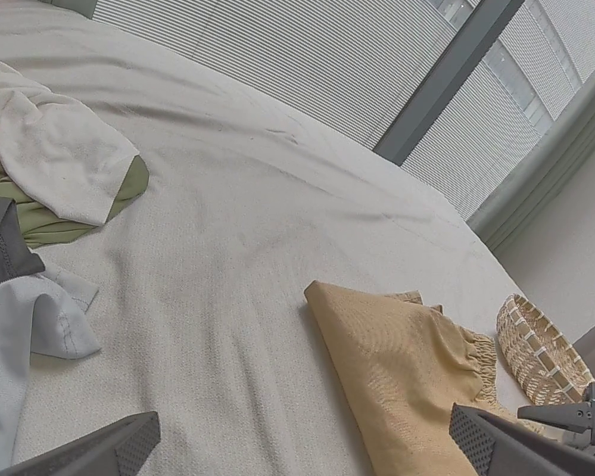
Compute the norm of the vector from point x=147, y=148 to point x=447, y=59. Answer in inches.
Answer: approx. 54.0 inches
Which sits further from the lens, point x=427, y=47 or point x=147, y=148?
Answer: point x=427, y=47
Is point x=193, y=362 more remote from the camera than point x=447, y=59? (Y/N)
Answer: N
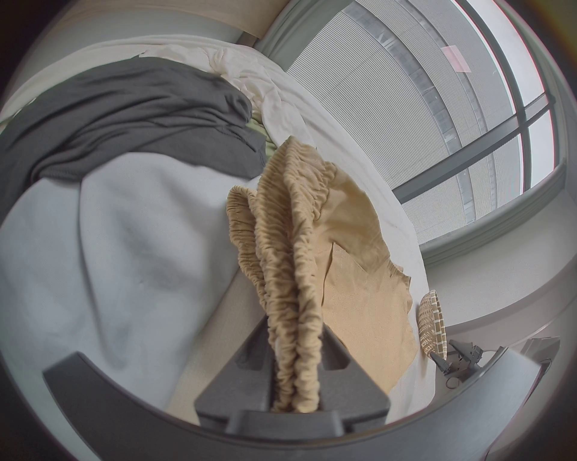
Compute the norm of the vector from point x=371, y=119 to point x=221, y=338. Answer in inches.
Answer: approx. 52.8 inches
Which sits further from the lens, point x=371, y=119 or point x=278, y=134?
Answer: point x=371, y=119
Is point x=221, y=338 more remote from the camera than point x=255, y=110? (Y/N)
Answer: N
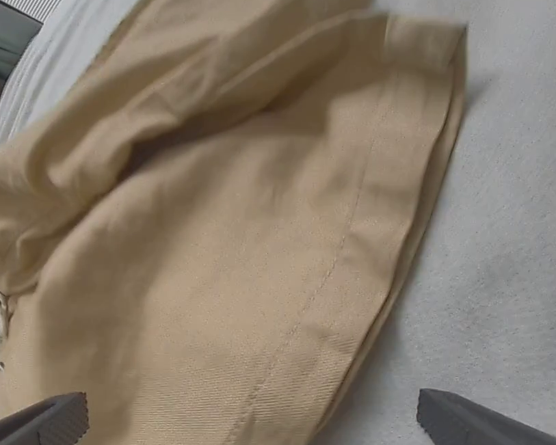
Compute the norm of the vector from point x=396, y=240 to point x=18, y=26. Answer in inches.
Answer: approx. 57.3 inches
Which sits further from the lens, point x=303, y=379 or point x=18, y=26?
Answer: point x=18, y=26
Is point x=156, y=153 more remote from the camera than point x=396, y=240? (Y/N)
Answer: Y
